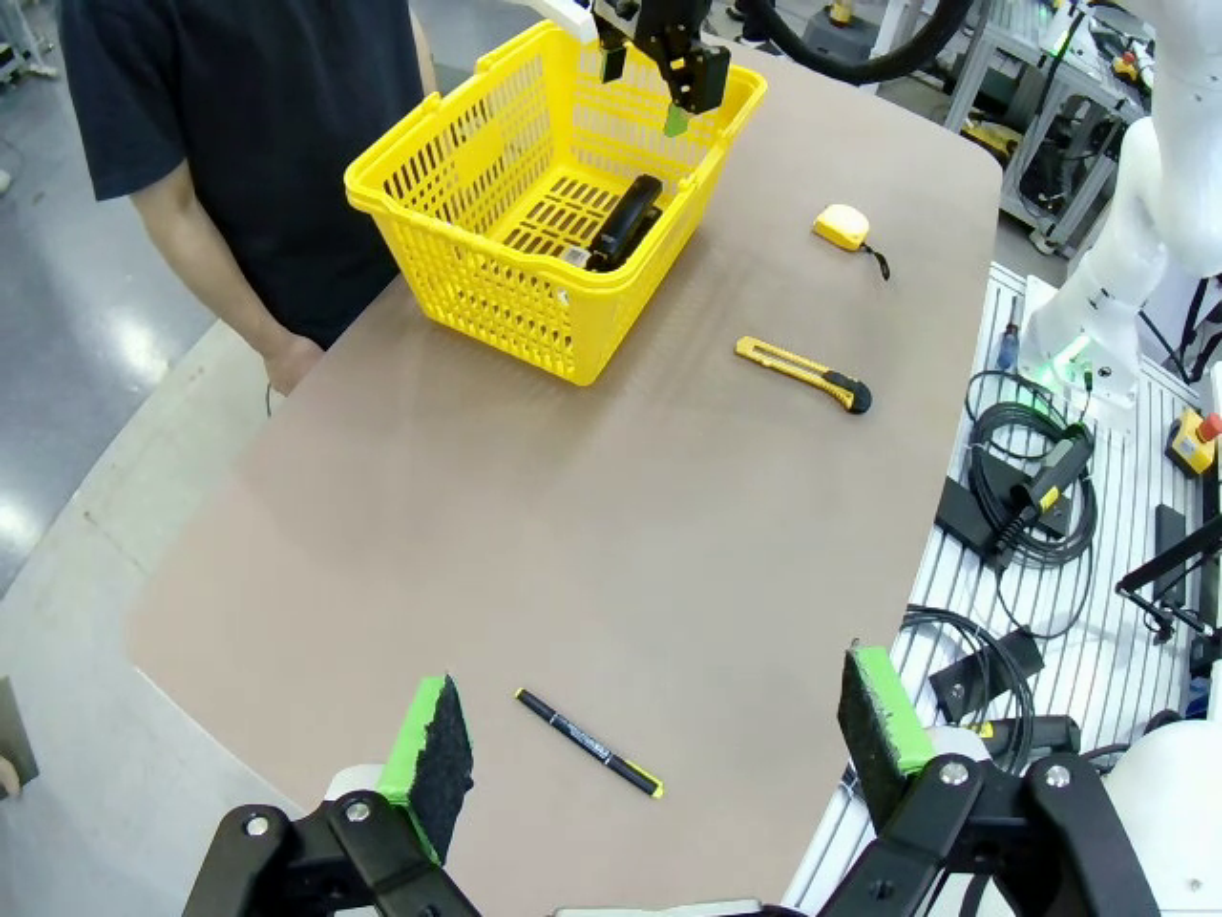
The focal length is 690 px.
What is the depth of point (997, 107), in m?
2.174
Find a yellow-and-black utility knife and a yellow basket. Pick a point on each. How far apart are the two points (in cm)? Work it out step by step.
Yellow-and-black utility knife: at (842, 386), depth ≈ 64.8 cm
Yellow basket: at (503, 172), depth ≈ 68.4 cm
Difference across the image ≈ 41.2 cm
Depth difference = 68.4 − 64.8 = 3.6 cm
Distance = √(difference across the image² + depth difference²) = √(41.2² + 3.6²) = 41.4 cm
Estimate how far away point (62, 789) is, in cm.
112.2
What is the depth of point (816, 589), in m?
0.562
